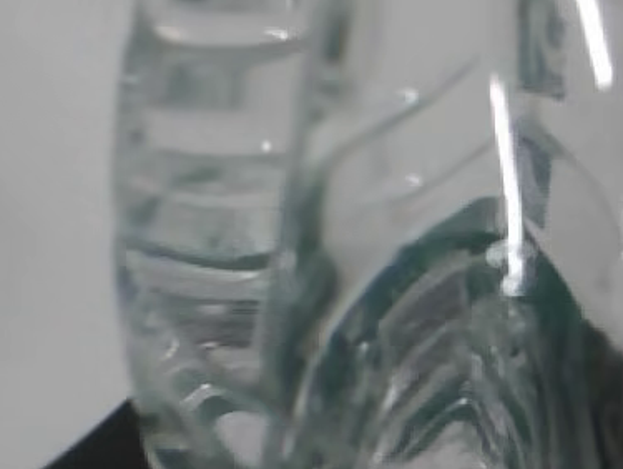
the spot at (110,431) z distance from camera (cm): 8.9
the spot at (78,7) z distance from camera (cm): 36.0
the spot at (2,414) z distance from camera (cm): 41.1
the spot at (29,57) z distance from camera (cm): 34.7
